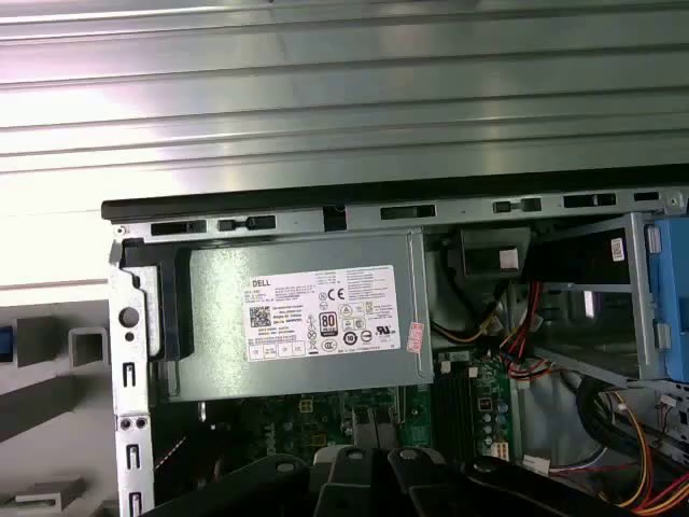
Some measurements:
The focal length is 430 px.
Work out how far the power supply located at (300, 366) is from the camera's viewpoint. ~21.4 centimeters.
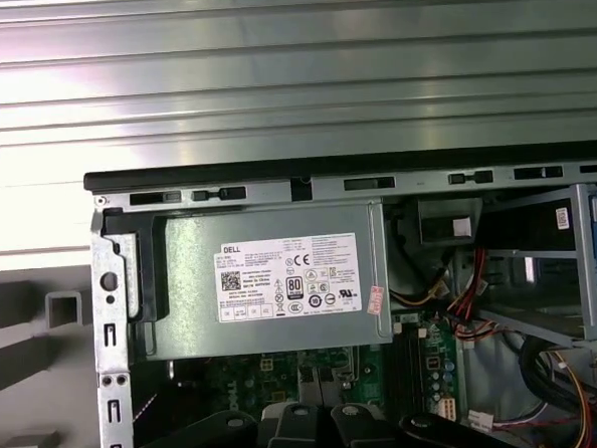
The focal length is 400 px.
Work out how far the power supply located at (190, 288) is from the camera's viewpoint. ~21.2 centimeters.
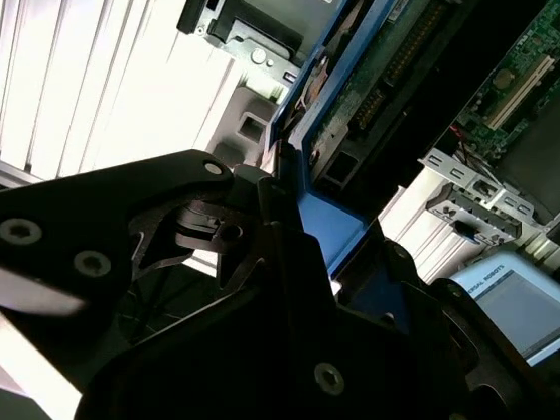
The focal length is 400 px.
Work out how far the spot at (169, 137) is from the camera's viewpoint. ~49.1 centimeters.
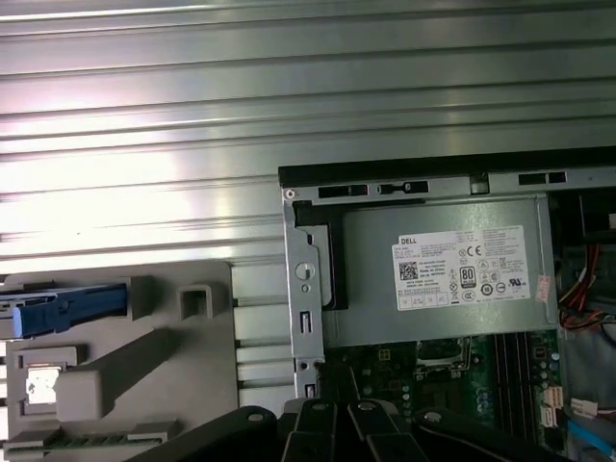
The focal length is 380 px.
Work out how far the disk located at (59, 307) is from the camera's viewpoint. ~23.7 centimeters.
